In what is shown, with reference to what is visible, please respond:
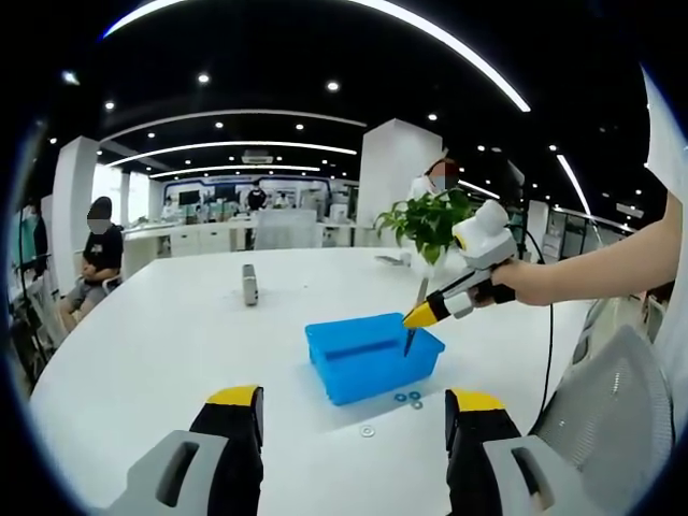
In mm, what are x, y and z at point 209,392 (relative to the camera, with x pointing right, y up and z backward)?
(-188, -145, -219)

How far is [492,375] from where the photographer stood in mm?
292

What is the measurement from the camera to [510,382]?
0.27 m

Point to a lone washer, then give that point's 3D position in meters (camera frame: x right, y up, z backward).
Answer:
(368, 431), at (0.013, -0.165, -0.206)

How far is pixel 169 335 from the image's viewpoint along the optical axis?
0.31 m

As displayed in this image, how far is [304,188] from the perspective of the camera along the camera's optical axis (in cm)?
489.7

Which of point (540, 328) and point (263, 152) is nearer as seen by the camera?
point (540, 328)

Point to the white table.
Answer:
(162,355)

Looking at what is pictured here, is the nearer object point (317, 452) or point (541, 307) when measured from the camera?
point (317, 452)

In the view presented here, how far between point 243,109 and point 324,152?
7.811ft

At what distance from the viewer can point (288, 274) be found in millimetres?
724

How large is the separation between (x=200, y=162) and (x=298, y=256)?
5.45 m

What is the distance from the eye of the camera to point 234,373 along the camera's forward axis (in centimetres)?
26.6

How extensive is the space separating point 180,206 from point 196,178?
0.87 metres

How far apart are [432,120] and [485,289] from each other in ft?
12.14

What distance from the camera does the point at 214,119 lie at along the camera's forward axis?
105.06 inches

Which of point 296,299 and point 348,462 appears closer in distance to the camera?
point 348,462

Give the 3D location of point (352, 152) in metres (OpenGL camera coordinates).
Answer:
(-0.085, 2.840, -4.491)

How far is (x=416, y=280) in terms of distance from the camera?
30.37 inches
